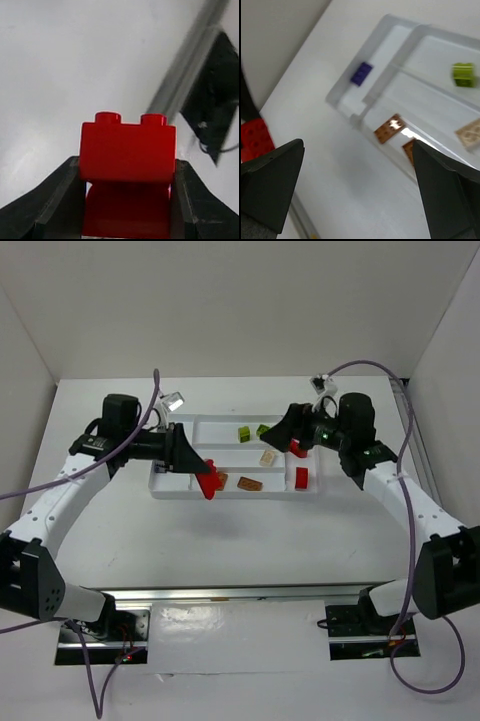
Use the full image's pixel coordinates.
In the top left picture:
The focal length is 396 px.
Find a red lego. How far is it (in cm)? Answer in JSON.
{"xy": [128, 150], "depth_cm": 13.1}
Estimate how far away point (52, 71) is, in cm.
41.7
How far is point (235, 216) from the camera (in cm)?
9.2
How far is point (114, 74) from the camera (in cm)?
48.6
